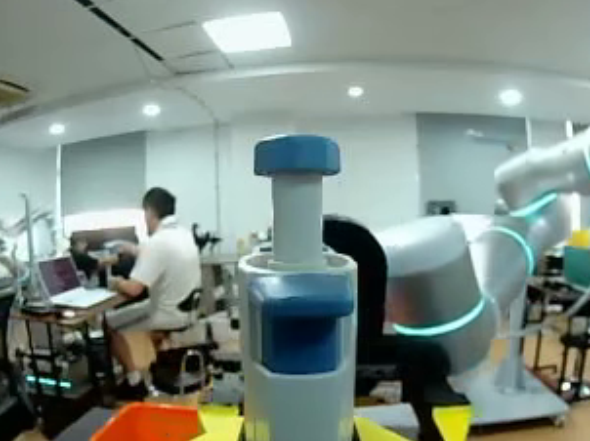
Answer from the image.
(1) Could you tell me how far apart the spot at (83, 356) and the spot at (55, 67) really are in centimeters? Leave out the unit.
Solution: 252
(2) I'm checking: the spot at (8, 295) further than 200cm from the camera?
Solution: nope
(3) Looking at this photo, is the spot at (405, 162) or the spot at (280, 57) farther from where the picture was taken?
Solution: spot at (405, 162)
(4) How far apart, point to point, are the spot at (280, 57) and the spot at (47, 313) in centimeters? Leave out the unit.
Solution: 295
